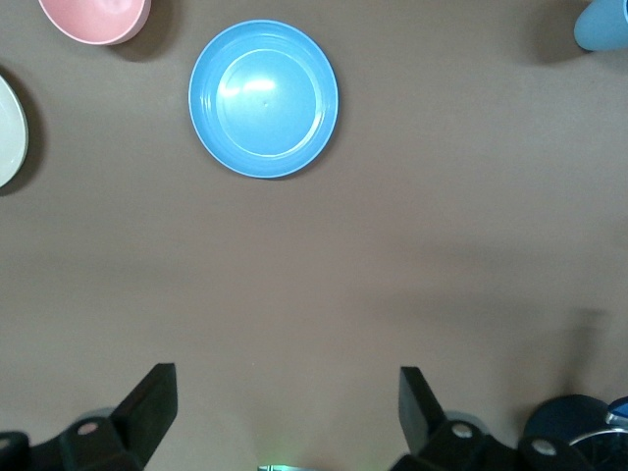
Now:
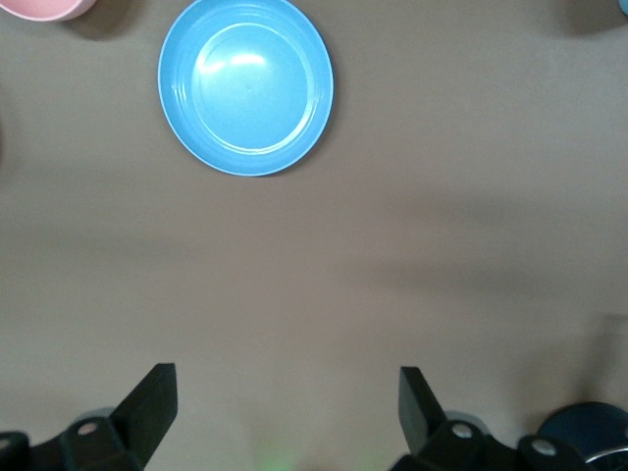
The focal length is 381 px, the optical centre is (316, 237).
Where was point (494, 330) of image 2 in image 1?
[482, 324]
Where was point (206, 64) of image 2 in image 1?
[229, 83]
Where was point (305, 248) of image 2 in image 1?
[311, 245]
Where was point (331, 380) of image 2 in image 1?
[332, 372]
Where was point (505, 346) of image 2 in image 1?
[493, 340]
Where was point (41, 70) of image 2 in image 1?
[87, 85]
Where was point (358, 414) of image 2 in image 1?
[357, 407]
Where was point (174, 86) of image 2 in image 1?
[201, 98]
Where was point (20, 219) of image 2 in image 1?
[55, 216]
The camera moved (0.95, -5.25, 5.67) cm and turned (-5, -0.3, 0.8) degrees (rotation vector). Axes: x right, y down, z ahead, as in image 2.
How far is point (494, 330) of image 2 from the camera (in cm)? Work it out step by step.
In image 1: (482, 324)
Lens distortion: small
Corrected for the turn = (482, 324) rotated by (5, 0.3, -0.8) degrees = (483, 287)
Shift in y = 287 - 330 = -43 px
Pixels from centre = 287 - 237 = 50 px
Depth = (focal length · move down - pixels from centre · move ahead) / shift = (381 · (-5.25) - 50 · 5.67) / (-43) = (-2000.25 - 283.5) / (-43) = -2283.75 / (-43) = 53.1 cm
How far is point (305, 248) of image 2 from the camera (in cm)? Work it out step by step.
In image 1: (311, 245)
Lens distortion: small
Corrected for the turn = (311, 245) rotated by (5, 0.3, -0.8) degrees = (313, 212)
Shift in y = 212 - 248 = -36 px
Pixels from centre = 212 - 237 = -25 px
Depth = (focal length · move down - pixels from centre · move ahead) / shift = (381 · (-5.25) - (-25) · 5.67) / (-36) = (-2000.25 - (-141.75)) / (-36) = -1858.5 / (-36) = 51.6 cm
